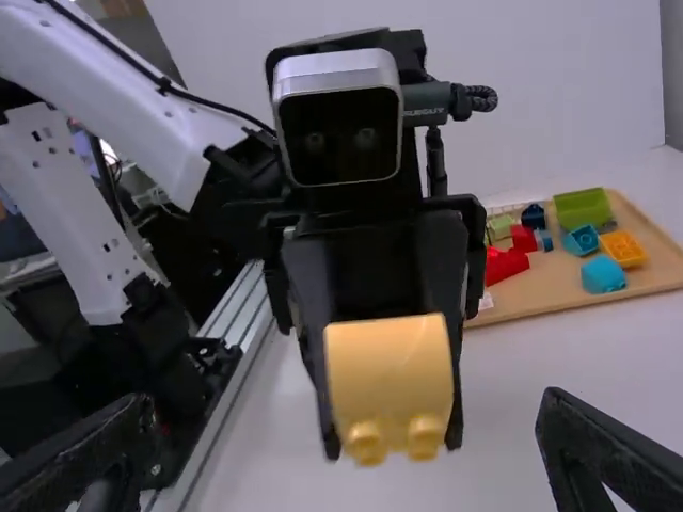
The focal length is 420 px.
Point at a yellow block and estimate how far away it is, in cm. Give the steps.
Location: (390, 370)
Edge pixels: (384, 319), (397, 451)
Apparent span = √((397 - 384)² + (451 - 319)²) = 133 px
True span ≈ 3.9 cm
Depth = focal length · true span / apparent span = 420 · 3.9 / 133 = 12.3 cm
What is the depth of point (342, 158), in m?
0.15
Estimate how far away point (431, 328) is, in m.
0.12
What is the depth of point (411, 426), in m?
0.12
